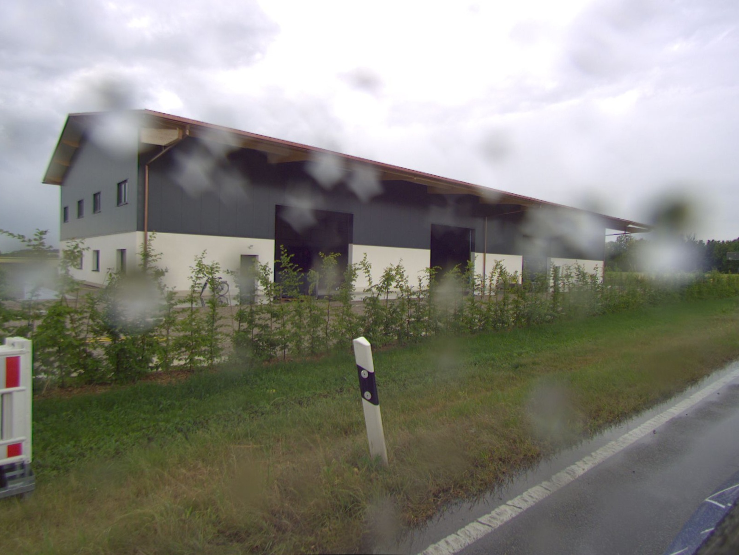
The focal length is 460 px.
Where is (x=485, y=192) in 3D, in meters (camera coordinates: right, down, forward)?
(9.09, -6.38, 36.24)

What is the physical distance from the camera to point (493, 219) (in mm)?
41417

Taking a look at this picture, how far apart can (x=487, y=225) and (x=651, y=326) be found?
26862 millimetres

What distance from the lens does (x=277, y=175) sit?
85.8ft

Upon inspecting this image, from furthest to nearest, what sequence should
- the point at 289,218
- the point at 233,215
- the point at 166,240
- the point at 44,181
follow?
the point at 289,218, the point at 44,181, the point at 233,215, the point at 166,240

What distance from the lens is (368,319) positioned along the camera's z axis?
9.46 meters

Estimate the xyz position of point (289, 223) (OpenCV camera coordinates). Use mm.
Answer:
(-9207, -5984, 52459)

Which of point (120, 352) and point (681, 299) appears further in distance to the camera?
point (681, 299)

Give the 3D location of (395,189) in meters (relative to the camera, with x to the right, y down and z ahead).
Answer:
(1.81, -6.04, 32.78)

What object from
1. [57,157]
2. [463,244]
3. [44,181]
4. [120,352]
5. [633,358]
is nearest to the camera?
[120,352]

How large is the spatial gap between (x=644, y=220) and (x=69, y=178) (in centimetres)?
5659

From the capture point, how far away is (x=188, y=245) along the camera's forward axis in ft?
75.0

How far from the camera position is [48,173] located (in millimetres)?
36111

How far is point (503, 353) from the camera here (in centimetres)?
999

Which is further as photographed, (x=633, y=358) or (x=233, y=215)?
(x=233, y=215)

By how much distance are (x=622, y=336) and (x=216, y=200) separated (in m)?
19.4

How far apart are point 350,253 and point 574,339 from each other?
64.3 feet

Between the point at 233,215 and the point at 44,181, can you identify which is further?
the point at 44,181

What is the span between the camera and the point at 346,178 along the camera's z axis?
29.8m

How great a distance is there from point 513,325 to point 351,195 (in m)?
18.8

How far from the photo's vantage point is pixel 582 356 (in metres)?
8.90

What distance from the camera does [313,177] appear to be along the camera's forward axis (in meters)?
28.0

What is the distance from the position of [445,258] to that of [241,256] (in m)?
50.1
